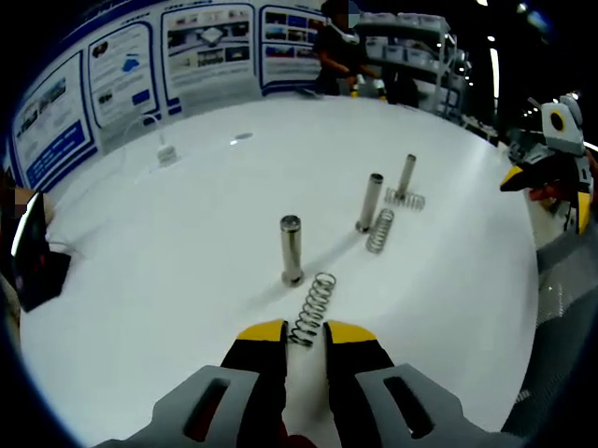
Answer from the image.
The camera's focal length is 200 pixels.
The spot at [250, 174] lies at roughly twenty-six centimetres from the camera.
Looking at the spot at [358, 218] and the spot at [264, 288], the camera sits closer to the spot at [264, 288].
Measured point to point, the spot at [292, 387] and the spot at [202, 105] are one hundred four centimetres apart.
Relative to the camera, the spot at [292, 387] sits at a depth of nine centimetres.
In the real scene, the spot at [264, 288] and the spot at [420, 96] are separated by two hundred fifty-four centimetres, point to point.
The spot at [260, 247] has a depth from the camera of seventeen centimetres.
